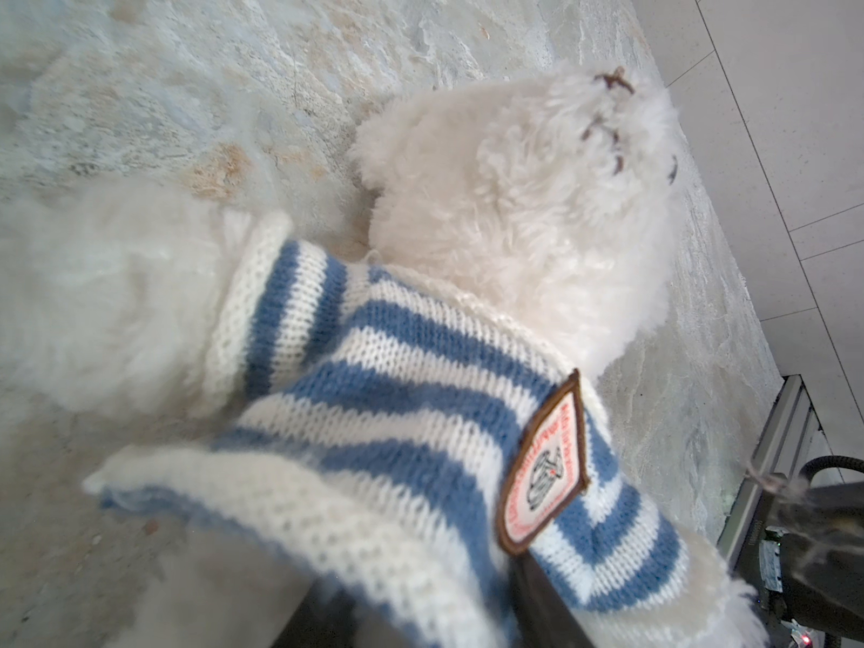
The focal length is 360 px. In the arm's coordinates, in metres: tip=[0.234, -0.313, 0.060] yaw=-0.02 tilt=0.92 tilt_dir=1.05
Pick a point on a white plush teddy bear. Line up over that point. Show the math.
White plush teddy bear: pixel (413, 455)
Going straight down, the gripper lands at: (349, 528)
Error right in the picture: about -0.023 m, after correcting for the viewing angle (in raw pixels, the point is right of the landing spot)
Error up in the picture: about 0.023 m
Picture right, in the arm's axes = (cos(yaw), sin(yaw)) = (cos(-0.02), sin(-0.02)) = (1.000, -0.020)
Picture up, in the arm's axes = (-sin(yaw), cos(yaw)) = (0.020, 1.000)
Move = error right * picture right + error up * picture up = -0.023 * (1.000, -0.020) + 0.023 * (0.020, 1.000) = (-0.023, 0.023) m
New position = tip + move = (0.234, -0.313) + (-0.023, 0.023) = (0.211, -0.290) m
Distance to move = sqrt((-0.023)^2 + 0.023^2) = 0.033 m
Already lined up (within 0.02 m)? 0.033 >= 0.02, so no
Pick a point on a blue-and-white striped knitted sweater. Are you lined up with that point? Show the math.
Blue-and-white striped knitted sweater: pixel (395, 383)
Going straight down, the gripper lands at: (349, 528)
Error right in the picture: about -0.022 m, after correcting for the viewing angle (in raw pixels, the point is right of the landing spot)
Error up in the picture: about 0.037 m
Picture right, in the arm's axes = (cos(yaw), sin(yaw)) = (cos(-0.02), sin(-0.02)) = (1.000, -0.020)
Picture up, in the arm's axes = (-sin(yaw), cos(yaw)) = (0.020, 1.000)
Move = error right * picture right + error up * picture up = -0.022 * (1.000, -0.020) + 0.037 * (0.020, 1.000) = (-0.021, 0.037) m
New position = tip + move = (0.234, -0.313) + (-0.021, 0.037) = (0.213, -0.276) m
Distance to move = sqrt((-0.021)^2 + 0.037^2) = 0.043 m
Lined up (within 0.02 m)? 0.043 >= 0.02, so no
